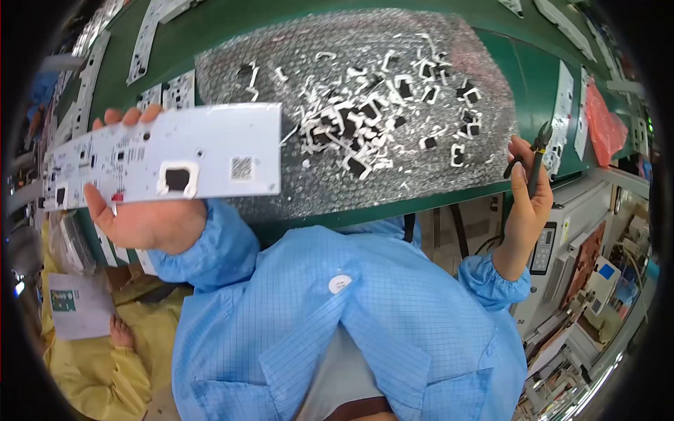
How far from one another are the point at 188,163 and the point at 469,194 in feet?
1.18

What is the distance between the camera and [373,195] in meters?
0.30

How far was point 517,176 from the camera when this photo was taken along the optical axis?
0.18 metres

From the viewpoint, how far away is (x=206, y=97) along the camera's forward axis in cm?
24.1

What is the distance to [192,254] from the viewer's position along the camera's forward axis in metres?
0.15

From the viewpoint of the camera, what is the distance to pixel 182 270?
0.15m

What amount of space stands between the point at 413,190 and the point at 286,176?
18.1cm

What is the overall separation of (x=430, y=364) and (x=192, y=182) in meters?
0.23

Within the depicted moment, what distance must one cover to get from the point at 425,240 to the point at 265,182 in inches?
37.85

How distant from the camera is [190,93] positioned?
0.796 feet

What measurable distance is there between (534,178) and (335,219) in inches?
10.92

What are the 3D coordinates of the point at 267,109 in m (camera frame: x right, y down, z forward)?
(-0.056, -0.081, 0.154)

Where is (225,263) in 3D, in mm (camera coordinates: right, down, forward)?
(-118, 57, 201)

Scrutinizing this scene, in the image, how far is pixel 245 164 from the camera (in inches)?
5.87

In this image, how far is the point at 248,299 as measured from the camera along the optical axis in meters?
0.18

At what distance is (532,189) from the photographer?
170mm

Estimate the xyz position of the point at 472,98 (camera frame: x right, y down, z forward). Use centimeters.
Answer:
(20.8, -17.1, 25.0)
